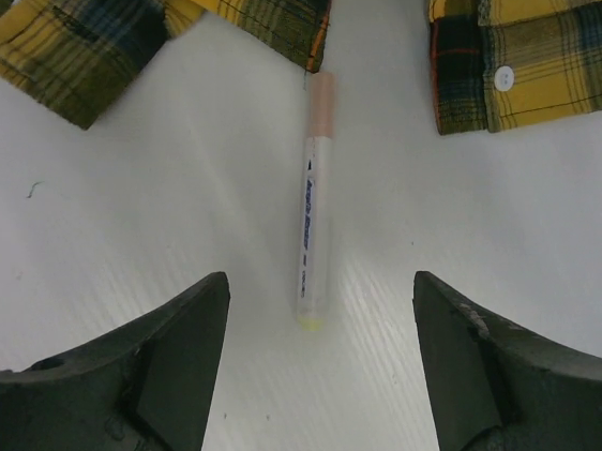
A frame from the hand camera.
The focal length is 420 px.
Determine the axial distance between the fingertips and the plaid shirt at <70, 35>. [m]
0.080 meters
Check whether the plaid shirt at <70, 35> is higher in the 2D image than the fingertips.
yes
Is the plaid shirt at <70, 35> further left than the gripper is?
yes
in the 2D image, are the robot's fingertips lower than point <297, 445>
no
